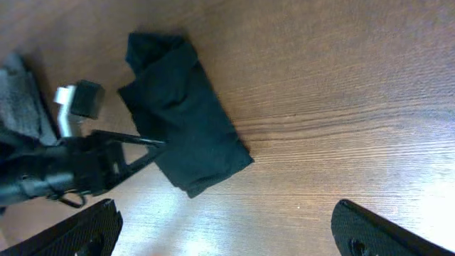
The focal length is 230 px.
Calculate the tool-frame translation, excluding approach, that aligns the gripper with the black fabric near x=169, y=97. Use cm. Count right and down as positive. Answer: [-7.8, 2.3]
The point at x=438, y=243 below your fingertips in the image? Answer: yes
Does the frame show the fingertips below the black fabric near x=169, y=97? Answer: yes
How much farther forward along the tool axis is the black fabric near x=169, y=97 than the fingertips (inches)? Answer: 9.2
